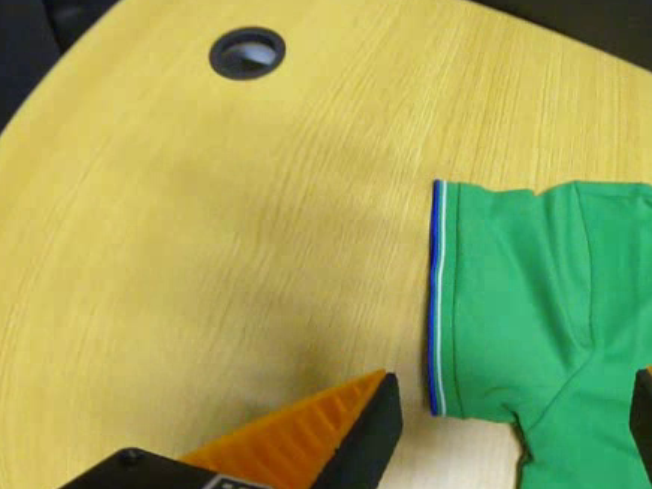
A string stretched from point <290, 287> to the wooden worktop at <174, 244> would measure 7 centimeters.
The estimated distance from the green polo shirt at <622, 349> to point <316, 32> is 31 centimeters.
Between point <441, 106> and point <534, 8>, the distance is 14 centimeters.
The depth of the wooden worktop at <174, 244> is 25 centimeters.
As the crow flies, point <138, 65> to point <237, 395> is 24 centimeters.
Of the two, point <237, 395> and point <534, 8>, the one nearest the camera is point <237, 395>.
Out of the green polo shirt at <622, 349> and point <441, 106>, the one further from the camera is point <441, 106>.
